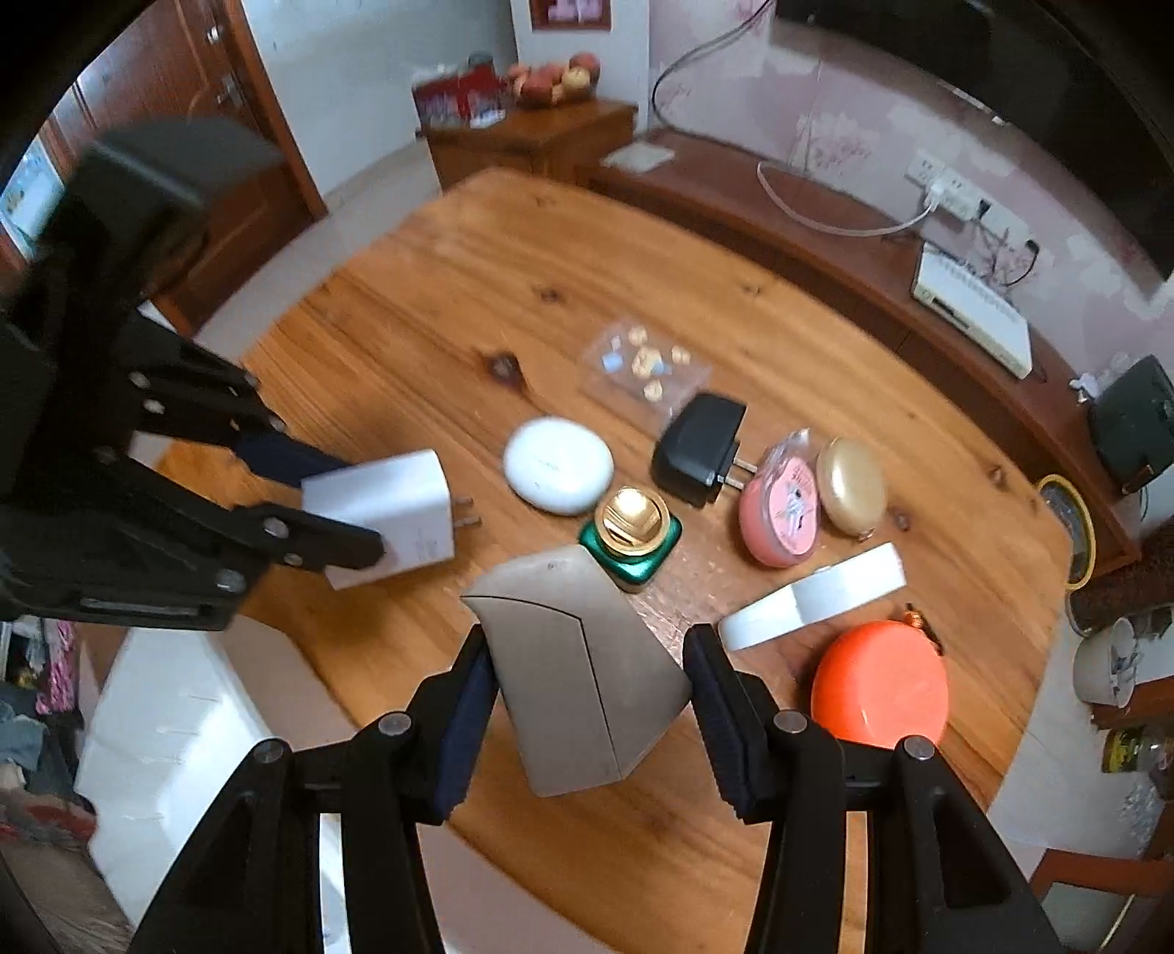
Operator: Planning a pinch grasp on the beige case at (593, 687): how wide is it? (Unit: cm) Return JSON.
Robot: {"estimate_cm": 3.9}
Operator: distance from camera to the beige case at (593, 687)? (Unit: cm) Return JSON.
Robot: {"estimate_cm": 10.2}
